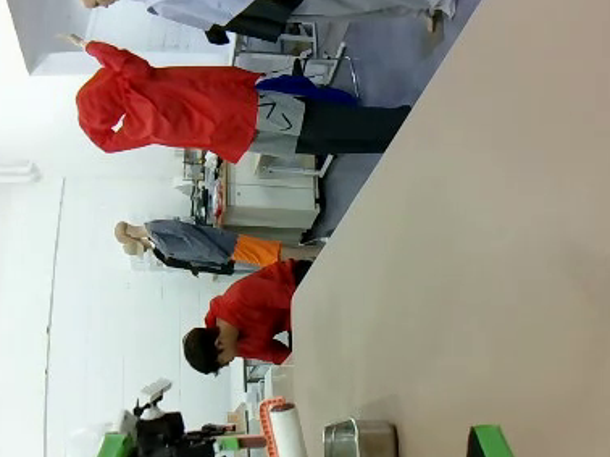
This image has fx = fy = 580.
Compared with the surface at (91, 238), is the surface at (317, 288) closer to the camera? yes
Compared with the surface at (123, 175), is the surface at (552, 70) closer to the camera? yes
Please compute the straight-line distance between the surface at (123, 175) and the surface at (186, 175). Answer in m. about 0.62 m
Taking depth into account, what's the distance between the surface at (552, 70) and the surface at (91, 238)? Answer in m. about 5.12 m
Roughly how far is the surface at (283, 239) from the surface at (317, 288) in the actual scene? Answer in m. about 4.10 m
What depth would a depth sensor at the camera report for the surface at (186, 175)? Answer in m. about 5.67 m
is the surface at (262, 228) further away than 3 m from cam yes
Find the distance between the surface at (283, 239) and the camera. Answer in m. about 5.25 m
